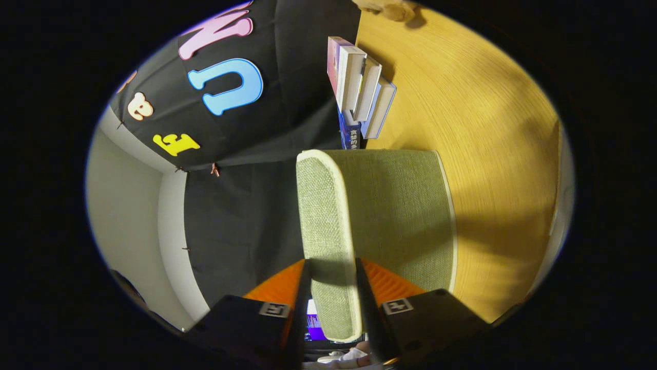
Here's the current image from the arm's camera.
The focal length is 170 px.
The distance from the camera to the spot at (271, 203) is 0.936 m.
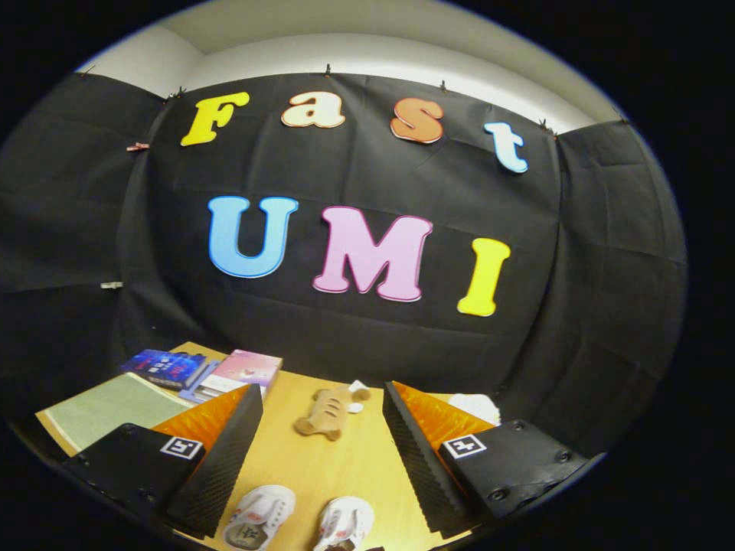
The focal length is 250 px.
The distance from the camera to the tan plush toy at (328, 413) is 0.495 m.
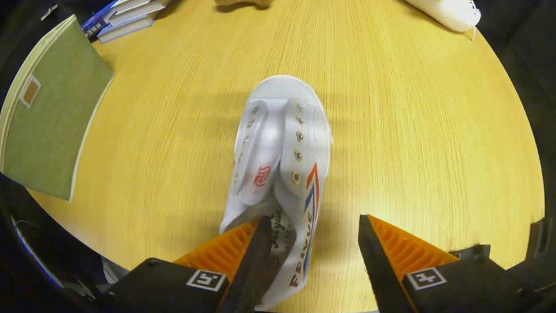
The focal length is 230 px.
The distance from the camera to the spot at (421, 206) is 0.200 m.
